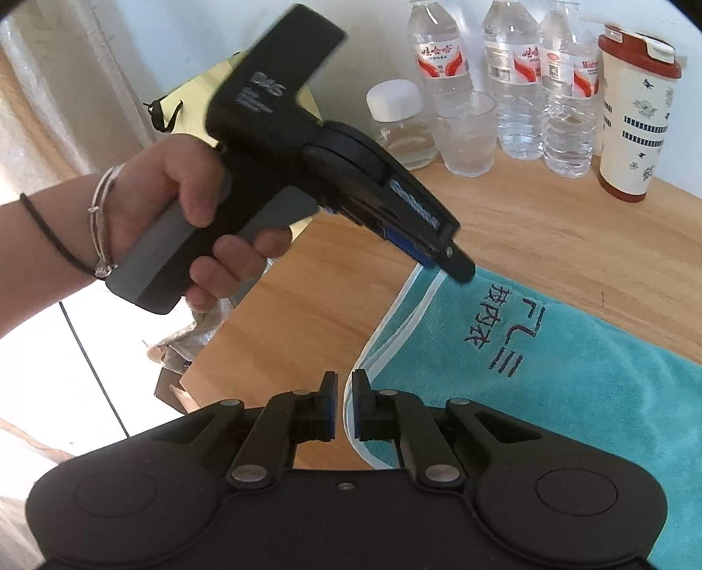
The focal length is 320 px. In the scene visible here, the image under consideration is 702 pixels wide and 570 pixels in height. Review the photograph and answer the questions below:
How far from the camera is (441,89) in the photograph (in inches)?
12.98

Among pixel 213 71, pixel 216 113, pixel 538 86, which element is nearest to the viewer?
pixel 216 113

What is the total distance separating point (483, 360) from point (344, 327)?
12.9 centimetres

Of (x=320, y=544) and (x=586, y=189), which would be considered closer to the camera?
(x=320, y=544)

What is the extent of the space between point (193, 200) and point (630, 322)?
1.074 ft

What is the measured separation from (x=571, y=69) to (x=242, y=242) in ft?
1.098

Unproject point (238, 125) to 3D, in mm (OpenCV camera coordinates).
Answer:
(-49, -81, 124)

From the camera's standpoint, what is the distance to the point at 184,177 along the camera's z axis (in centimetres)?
13.3

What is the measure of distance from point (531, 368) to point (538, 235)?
14.3cm

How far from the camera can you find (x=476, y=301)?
0.266 metres

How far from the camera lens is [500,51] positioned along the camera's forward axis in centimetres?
23.8

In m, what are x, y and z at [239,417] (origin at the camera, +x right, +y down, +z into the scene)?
(-0.031, 0.031, 0.086)

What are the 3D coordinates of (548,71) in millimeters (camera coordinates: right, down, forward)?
(202, -239, 219)

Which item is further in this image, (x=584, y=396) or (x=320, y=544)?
(x=584, y=396)

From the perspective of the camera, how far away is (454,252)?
17.4 centimetres

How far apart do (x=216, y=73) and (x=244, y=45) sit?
11.18 inches

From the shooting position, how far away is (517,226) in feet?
0.979

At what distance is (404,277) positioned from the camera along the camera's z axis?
0.313 metres

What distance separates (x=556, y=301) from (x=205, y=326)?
0.840m

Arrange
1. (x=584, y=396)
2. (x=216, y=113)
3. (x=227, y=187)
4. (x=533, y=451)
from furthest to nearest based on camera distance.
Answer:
(x=584, y=396)
(x=227, y=187)
(x=216, y=113)
(x=533, y=451)

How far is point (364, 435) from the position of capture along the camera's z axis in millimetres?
95

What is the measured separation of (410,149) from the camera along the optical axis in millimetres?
379
